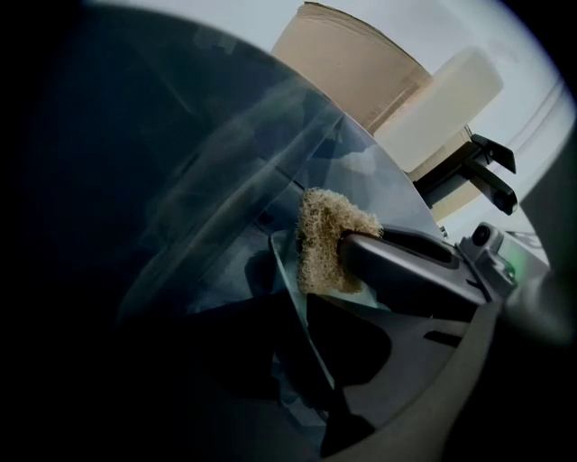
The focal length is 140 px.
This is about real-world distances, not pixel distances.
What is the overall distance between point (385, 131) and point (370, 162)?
0.047m

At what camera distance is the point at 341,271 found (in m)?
0.109

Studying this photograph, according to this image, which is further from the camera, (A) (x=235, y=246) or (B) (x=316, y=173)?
(B) (x=316, y=173)

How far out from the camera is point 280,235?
11.3cm

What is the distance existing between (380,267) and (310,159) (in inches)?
7.12

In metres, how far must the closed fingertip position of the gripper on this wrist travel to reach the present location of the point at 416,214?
0.216

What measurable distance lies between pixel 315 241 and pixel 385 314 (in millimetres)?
61

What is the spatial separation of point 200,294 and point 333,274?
116 millimetres

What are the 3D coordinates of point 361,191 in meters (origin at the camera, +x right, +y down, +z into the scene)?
(0.109, -0.058, 0.195)

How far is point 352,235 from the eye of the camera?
0.089 meters

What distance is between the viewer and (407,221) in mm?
187

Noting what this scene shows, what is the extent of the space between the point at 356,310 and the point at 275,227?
12.6cm

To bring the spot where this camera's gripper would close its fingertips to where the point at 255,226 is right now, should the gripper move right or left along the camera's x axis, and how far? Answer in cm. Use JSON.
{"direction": "left", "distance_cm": 4.9}

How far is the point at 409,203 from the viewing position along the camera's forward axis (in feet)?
0.552

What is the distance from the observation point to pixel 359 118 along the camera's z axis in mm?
224

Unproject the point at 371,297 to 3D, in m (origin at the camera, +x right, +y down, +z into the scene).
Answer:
(0.126, 0.107, 0.181)

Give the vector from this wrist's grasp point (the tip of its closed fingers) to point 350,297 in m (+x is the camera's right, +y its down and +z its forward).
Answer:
(0.069, 0.036, 0.049)

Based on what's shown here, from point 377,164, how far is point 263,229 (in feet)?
0.573

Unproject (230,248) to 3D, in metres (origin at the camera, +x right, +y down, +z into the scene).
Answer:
(-0.061, 0.020, 0.128)

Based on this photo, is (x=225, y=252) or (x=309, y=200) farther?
(x=225, y=252)

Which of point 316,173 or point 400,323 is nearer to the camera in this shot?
point 400,323

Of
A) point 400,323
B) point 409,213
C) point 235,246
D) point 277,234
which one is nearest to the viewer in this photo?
point 400,323

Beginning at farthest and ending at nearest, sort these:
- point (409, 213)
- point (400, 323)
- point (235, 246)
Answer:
point (409, 213)
point (235, 246)
point (400, 323)

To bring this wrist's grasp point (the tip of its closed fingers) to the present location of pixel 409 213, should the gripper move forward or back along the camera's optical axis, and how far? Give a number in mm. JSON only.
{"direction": "forward", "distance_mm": 67}

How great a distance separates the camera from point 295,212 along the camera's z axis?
19.9 cm

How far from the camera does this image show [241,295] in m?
0.114

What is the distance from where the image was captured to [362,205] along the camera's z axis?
208mm
